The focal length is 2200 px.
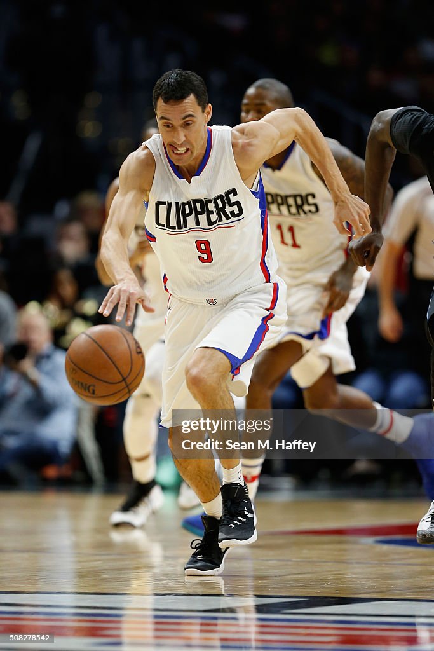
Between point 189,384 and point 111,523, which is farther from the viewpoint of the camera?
point 111,523

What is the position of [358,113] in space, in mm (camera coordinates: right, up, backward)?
(1588, 2385, -24719)

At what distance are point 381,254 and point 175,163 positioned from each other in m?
8.03

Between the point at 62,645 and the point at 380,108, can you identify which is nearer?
the point at 62,645

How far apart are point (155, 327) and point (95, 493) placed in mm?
6430

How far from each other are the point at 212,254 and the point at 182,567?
1.36 metres

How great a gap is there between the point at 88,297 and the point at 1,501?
4.68 meters

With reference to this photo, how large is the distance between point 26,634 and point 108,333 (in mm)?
4369

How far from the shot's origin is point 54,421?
66.4 feet

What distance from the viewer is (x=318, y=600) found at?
7.34 metres

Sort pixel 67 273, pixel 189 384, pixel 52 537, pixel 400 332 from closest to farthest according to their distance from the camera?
pixel 189 384 < pixel 52 537 < pixel 400 332 < pixel 67 273

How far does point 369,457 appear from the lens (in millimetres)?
19422

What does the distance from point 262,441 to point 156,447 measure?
7.60m

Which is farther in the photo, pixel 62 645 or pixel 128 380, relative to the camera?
pixel 128 380

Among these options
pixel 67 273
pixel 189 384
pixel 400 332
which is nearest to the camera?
pixel 189 384

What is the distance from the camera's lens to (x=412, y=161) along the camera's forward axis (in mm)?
17891

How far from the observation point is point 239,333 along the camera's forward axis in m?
8.93

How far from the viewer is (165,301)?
13.0 metres

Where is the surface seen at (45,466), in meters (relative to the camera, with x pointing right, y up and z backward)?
(-1.67, -1.37, -21.34)

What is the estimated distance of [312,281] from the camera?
12.3 meters

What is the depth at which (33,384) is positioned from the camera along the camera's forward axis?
20.1 metres

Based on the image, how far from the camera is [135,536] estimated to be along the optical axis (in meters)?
12.4

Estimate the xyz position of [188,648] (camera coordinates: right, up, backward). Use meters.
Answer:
(-0.07, -0.84, -5.69)
